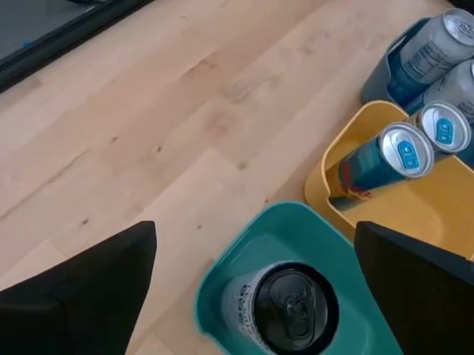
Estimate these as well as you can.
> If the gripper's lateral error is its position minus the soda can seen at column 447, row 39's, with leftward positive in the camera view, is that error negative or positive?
Positive
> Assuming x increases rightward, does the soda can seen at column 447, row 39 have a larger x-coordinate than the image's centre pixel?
Yes
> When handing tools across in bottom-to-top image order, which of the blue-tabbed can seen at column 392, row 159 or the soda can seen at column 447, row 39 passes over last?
The soda can
